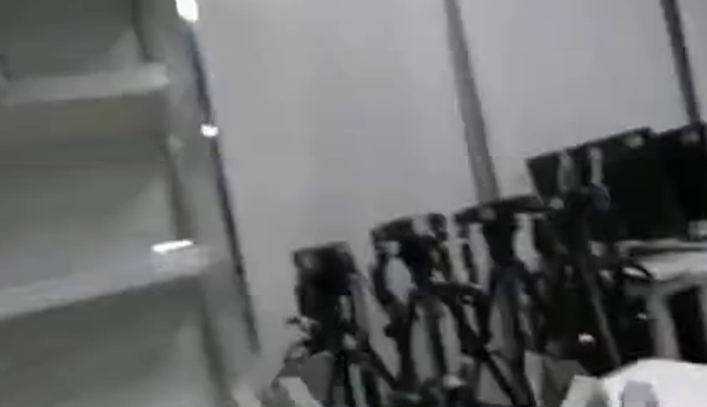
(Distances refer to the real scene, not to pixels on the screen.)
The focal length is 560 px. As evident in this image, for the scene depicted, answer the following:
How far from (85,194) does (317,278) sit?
1.880 feet

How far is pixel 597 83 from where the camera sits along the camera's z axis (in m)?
2.285

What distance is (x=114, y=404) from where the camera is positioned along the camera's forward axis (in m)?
1.248

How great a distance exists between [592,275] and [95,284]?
1267 millimetres

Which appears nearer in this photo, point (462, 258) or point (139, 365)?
point (139, 365)

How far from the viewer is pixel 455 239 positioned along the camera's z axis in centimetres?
163.2

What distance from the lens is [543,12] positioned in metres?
2.208

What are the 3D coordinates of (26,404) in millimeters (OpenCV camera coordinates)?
(-677, 418, 1187)

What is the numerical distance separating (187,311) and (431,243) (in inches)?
23.65

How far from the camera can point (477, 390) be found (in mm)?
1492

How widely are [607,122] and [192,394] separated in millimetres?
1902

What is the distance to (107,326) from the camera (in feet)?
4.155

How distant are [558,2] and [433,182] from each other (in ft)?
3.272

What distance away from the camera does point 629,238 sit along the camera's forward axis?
179.0 centimetres

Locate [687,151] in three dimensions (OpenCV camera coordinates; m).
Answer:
(1.115, -0.174, 1.792)

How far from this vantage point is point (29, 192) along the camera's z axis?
1276mm

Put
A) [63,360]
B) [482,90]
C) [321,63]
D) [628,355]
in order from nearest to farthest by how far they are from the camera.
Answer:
[63,360], [628,355], [321,63], [482,90]

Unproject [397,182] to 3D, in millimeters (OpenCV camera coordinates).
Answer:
(148, -68, 1836)

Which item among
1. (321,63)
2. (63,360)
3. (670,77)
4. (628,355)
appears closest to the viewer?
(63,360)

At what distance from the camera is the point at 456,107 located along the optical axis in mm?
1975

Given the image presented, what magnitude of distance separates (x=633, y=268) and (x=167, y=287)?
3.894 feet

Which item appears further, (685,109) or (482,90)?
(685,109)
